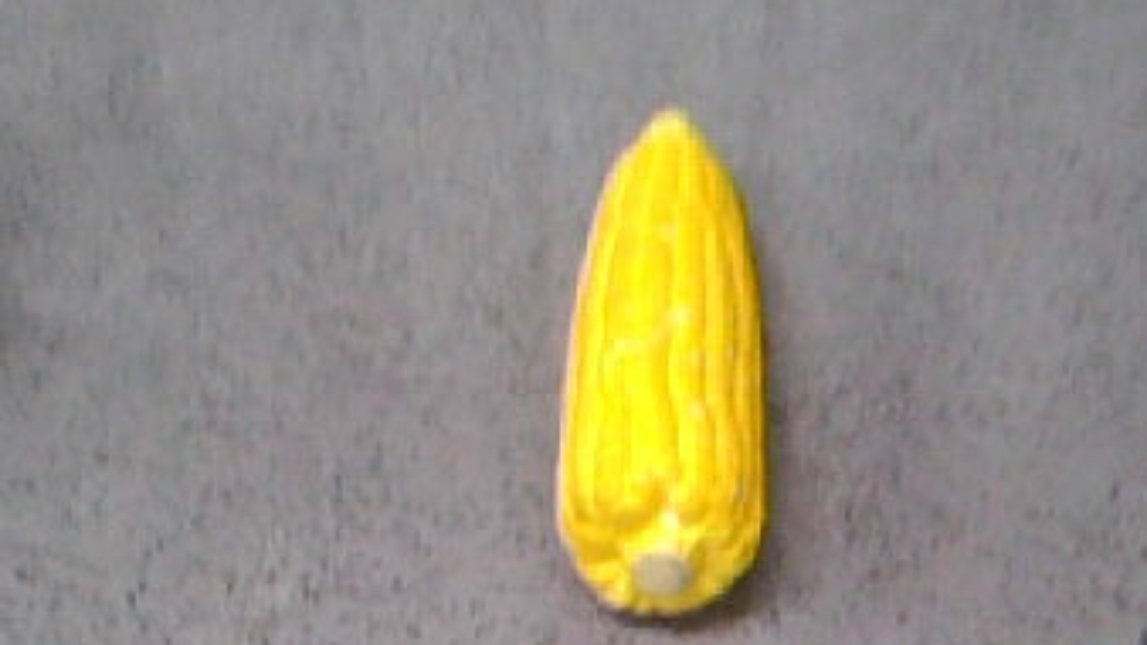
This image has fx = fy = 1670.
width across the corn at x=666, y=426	0.05 meters
